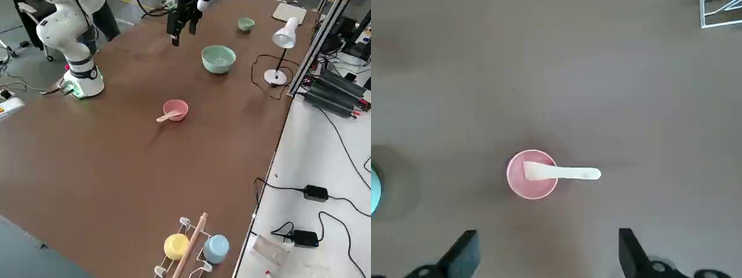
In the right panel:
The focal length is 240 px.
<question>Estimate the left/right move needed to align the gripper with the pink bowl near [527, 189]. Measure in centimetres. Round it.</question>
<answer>left: 8</answer>
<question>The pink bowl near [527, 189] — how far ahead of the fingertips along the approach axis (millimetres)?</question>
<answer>416</answer>
